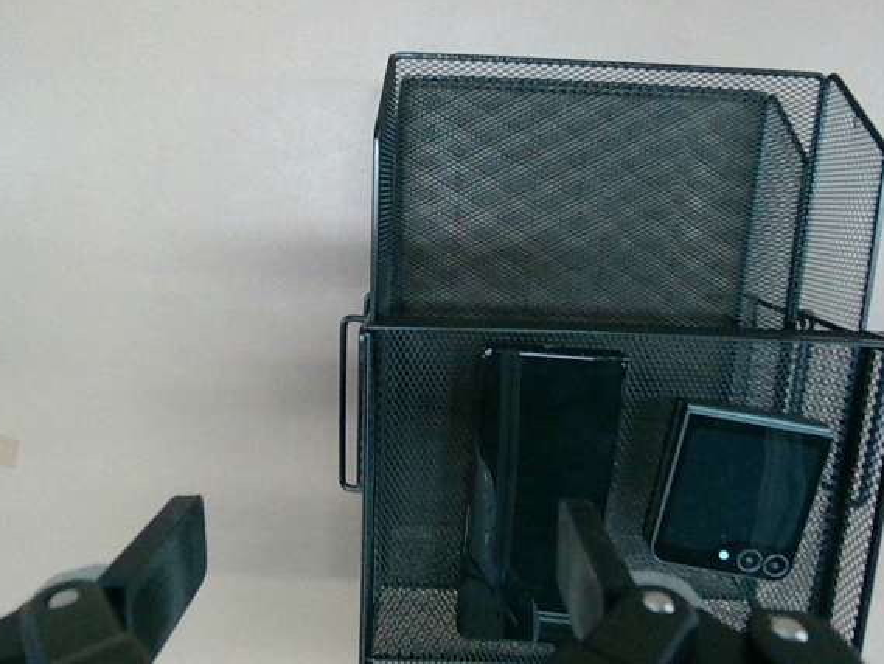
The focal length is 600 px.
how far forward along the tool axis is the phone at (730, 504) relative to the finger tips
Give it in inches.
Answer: 4.7
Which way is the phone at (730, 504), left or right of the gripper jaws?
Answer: right
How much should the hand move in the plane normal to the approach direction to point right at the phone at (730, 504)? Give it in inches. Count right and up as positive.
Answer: [6.3, -2.3]
